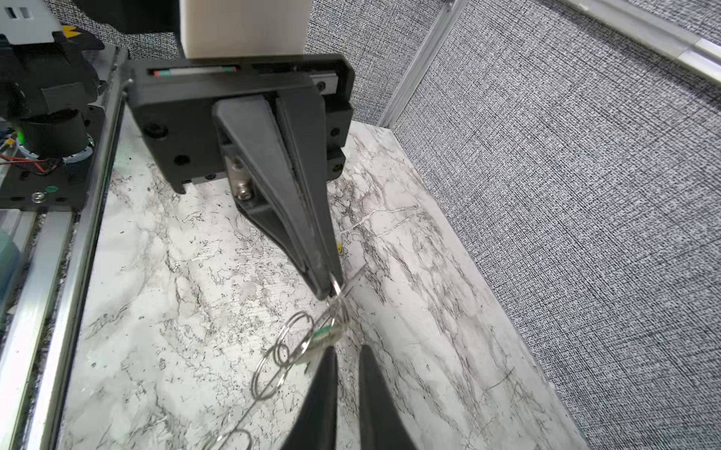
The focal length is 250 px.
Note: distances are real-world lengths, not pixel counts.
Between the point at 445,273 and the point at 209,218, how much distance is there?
478mm

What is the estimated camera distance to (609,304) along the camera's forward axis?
18.37 inches

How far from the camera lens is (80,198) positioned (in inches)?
12.77

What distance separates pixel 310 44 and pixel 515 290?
77.6 cm

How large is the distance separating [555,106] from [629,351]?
45.3cm

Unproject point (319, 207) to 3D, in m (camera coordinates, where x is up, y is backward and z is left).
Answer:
(0.003, -0.103, 0.012)

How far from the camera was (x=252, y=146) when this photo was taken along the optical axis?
98 mm

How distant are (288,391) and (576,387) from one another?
56.8 cm

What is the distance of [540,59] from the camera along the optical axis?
0.556 metres

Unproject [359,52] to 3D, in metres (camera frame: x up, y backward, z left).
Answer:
(0.446, -0.735, -0.029)

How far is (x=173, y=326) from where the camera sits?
0.967 ft

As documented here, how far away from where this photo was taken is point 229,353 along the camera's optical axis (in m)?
0.302

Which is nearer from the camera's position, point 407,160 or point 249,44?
point 249,44

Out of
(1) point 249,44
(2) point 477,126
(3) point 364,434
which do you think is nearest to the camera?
(3) point 364,434

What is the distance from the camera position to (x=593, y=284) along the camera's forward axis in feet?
1.590

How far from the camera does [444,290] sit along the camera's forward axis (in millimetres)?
528

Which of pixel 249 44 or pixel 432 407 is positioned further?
pixel 432 407
